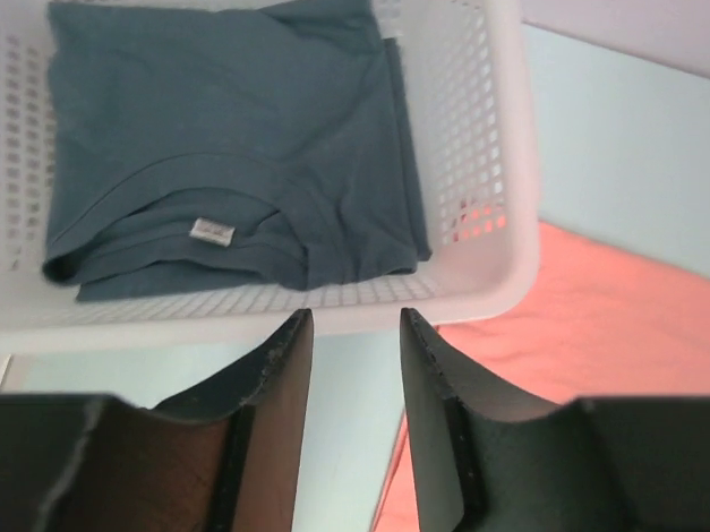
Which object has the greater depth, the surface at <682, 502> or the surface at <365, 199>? surface at <365, 199>
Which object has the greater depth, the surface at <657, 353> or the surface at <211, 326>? surface at <657, 353>
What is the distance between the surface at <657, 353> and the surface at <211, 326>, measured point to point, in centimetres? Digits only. 33.3
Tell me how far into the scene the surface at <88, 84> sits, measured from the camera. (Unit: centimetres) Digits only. 31.7
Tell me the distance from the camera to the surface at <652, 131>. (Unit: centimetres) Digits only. 36.1
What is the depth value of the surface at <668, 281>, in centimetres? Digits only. 35.0
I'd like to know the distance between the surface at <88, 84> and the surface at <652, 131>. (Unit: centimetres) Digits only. 44.0
